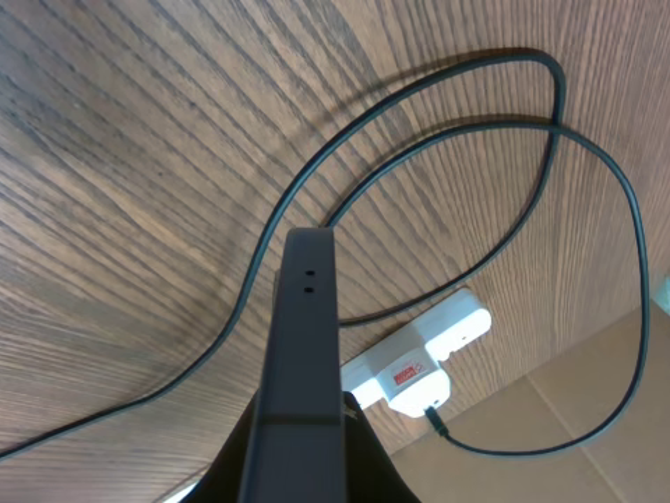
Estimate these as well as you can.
Judging by eye, pixel column 641, row 475 is 604 mm from the camera.
From the lens, pixel column 23, row 220 is about 167 mm away.
Out of pixel column 581, row 282 and pixel column 263, row 242, closest to the camera is pixel column 263, row 242.
